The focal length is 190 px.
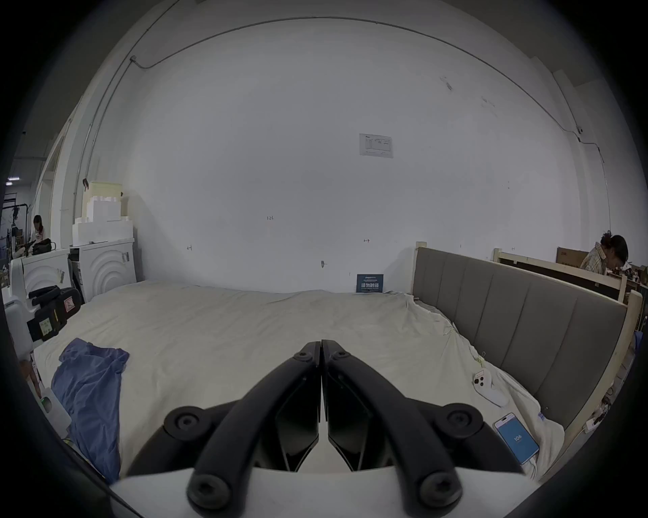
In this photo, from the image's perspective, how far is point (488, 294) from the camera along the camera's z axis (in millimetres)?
474

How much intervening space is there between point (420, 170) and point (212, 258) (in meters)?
1.55

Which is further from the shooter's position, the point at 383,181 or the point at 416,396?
the point at 383,181

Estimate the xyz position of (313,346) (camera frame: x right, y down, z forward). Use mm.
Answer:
(-6, 48, 100)

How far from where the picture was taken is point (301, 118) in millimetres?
1054

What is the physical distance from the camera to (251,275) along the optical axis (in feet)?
3.96

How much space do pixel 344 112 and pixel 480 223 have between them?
129.6 cm

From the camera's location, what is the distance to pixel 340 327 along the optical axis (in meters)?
0.72

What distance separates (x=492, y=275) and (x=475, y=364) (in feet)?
0.95

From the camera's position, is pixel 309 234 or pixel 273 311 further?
pixel 309 234

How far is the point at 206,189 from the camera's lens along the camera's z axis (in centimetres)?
112.2

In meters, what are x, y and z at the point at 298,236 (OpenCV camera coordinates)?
(-0.160, -0.144, 1.176)

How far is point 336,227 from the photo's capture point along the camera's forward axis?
3.834ft

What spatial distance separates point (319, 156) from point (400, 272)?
0.92 meters

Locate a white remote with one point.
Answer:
[484,386]

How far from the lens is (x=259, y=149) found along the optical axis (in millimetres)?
1088

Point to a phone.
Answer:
[516, 438]

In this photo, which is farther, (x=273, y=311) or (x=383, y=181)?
(x=383, y=181)

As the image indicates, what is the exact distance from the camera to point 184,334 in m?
0.56
